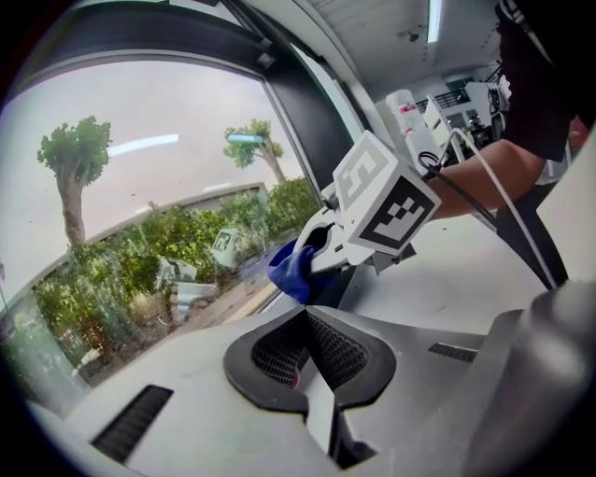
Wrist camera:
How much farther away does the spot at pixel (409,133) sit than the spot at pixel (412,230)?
About 97.4 cm.

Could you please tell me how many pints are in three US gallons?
There are 24 US pints in three US gallons.

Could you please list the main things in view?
Window, trees, hedge, blue cloth, grippers, person's arm

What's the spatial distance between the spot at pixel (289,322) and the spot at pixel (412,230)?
About 11.9 cm.

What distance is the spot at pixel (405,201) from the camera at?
The camera is 8.1 cm from the spot at pixel (405,201).

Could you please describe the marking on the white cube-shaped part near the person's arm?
It has black-and-white square patterns that look like fiducial markers.

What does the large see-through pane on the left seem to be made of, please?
It seems to be made of glass.

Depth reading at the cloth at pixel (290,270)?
It's roughly 18.0 cm from the lens.

